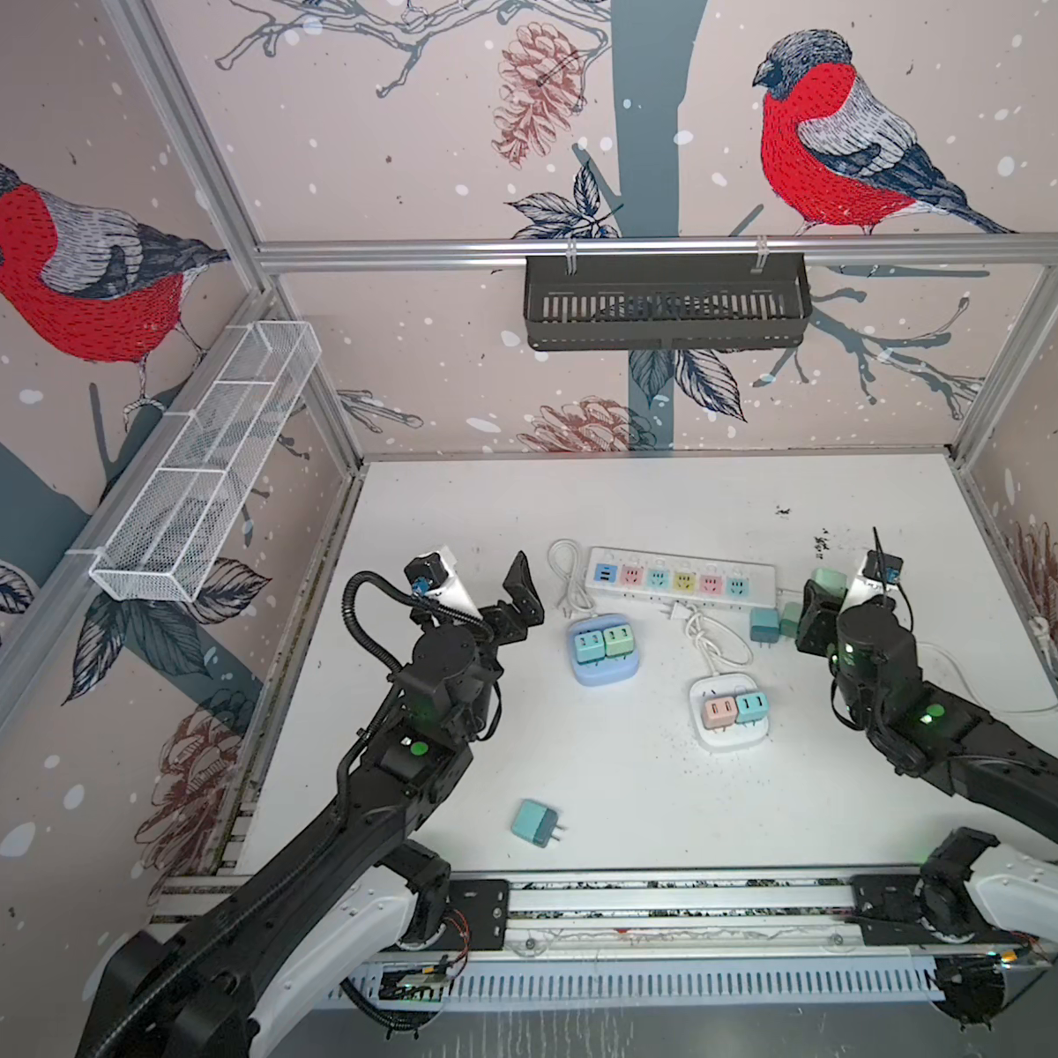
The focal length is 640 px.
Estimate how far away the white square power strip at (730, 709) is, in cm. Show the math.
Edges: (730, 670), (730, 748)
True span ≈ 10.6 cm
Span in the image = 748 - 670 = 78 px
Distance from the camera = focal length · true span / span in the image = 640 · 10.6 / 78 = 87.0 cm
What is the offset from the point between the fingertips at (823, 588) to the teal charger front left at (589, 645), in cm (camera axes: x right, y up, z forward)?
-30.5, -8.8, 6.8
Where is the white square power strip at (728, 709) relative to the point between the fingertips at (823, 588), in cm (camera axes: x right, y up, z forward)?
-12.1, -15.8, 0.6
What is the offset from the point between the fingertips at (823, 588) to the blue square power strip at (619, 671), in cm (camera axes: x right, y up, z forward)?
-26.3, -13.3, 10.5
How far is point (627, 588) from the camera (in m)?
1.01
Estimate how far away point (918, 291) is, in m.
1.02
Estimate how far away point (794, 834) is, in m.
0.81
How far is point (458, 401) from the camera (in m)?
1.19
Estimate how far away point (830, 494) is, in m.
1.17
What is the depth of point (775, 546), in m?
1.10
